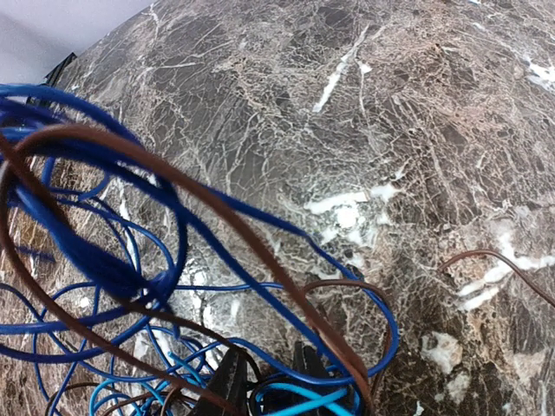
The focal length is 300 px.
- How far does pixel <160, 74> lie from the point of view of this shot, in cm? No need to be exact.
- approx. 22cm
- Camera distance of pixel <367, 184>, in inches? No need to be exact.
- approx. 5in
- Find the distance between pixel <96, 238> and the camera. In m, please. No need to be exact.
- approx. 0.16m
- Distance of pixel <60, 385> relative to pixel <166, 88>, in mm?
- approx. 221mm
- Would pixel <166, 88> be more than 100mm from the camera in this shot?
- yes
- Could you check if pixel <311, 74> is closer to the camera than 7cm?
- no
